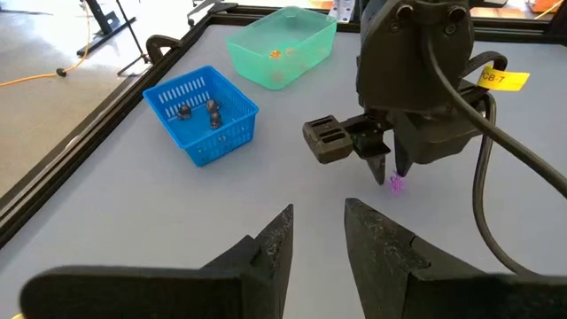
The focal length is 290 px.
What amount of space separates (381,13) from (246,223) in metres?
0.25

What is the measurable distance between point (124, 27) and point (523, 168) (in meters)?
3.25

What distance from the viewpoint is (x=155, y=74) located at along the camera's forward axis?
53.4cm

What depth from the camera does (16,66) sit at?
234.0cm

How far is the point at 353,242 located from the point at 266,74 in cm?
42.8

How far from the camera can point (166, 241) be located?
0.32 m

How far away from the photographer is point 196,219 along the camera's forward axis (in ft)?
1.11

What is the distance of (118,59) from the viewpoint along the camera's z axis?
7.630ft

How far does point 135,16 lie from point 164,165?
3209 mm

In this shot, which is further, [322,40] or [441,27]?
[322,40]

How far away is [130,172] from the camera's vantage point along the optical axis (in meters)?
0.39

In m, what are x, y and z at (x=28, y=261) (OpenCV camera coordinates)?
(-0.285, 0.110, 0.315)

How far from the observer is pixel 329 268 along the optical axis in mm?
292

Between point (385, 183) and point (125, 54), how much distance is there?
2.66 metres

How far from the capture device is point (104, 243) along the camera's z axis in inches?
12.77

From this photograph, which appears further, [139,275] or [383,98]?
[383,98]

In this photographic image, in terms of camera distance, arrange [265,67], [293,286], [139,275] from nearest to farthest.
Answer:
[139,275]
[293,286]
[265,67]

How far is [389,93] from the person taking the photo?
0.18 m

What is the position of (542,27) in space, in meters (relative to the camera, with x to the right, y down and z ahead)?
(0.511, -0.267, 0.565)

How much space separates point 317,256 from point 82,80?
2538mm

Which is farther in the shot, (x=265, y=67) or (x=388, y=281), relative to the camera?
(x=265, y=67)

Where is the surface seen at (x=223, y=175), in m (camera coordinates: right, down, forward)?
(-0.082, 0.018, 0.379)

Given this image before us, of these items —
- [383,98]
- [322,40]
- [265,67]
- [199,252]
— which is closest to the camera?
[383,98]
